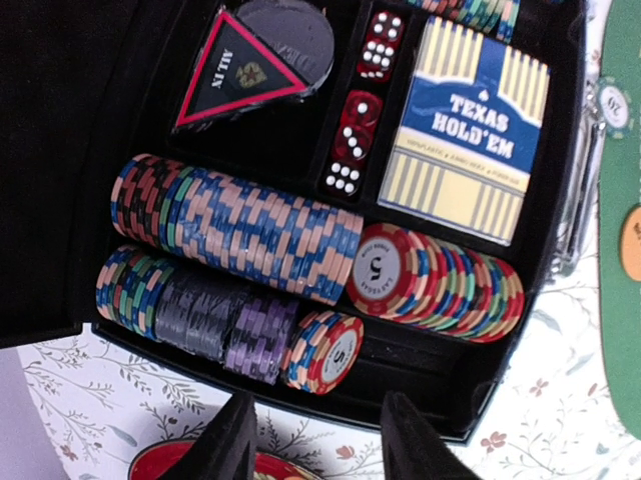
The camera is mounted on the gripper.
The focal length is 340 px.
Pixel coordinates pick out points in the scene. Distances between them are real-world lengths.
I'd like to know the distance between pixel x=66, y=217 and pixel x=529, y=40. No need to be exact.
approx. 25 centimeters
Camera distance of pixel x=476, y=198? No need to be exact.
approx. 14 centimeters
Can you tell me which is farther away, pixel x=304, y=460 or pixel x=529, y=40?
pixel x=304, y=460
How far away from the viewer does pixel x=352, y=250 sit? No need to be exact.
approx. 12 centimeters
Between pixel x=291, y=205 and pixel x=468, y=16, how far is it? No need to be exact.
approx. 12 centimeters
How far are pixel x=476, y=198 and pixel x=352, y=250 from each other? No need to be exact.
approx. 6 centimeters
